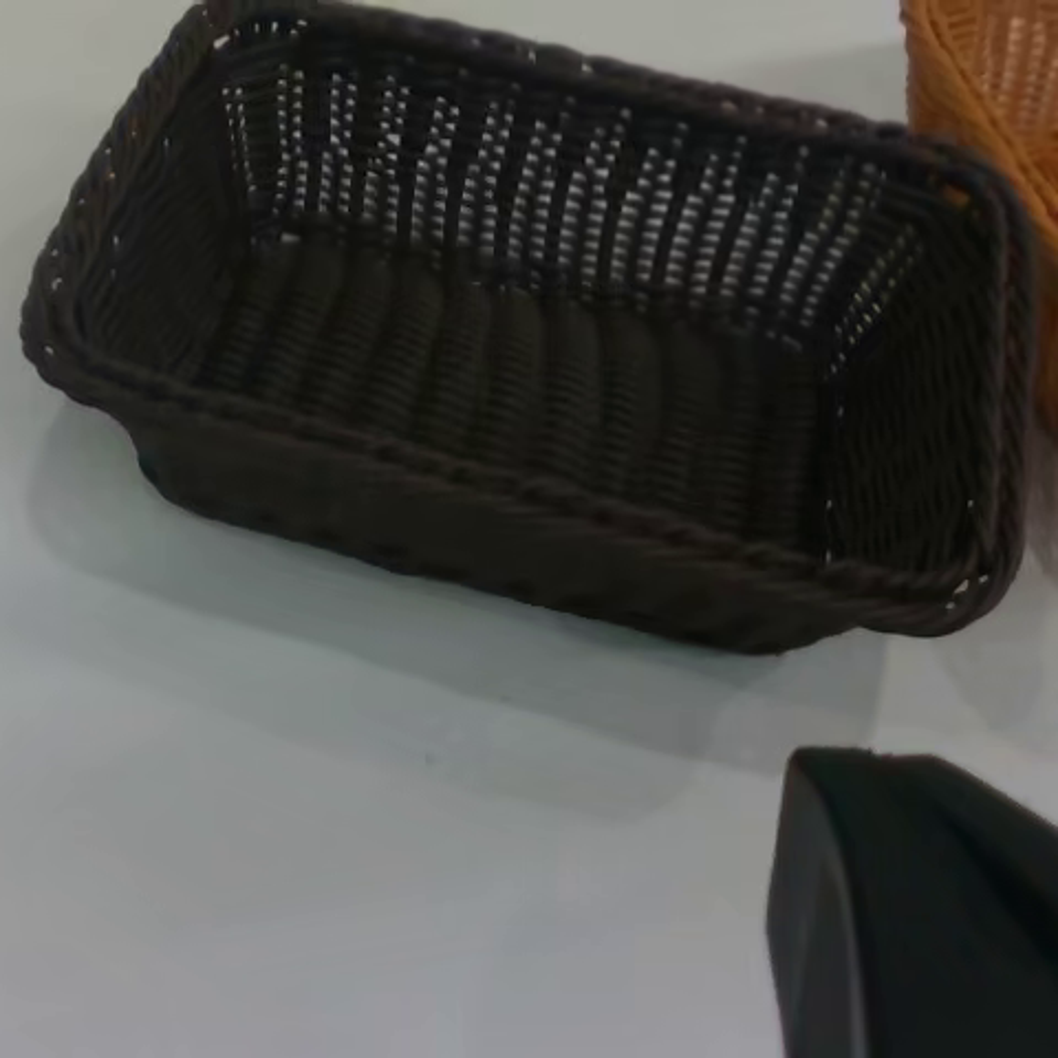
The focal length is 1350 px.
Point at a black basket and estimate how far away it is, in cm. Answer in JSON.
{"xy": [530, 375], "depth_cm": 53.4}
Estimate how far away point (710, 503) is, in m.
0.51
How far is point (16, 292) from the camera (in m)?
0.55
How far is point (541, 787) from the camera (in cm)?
45.4
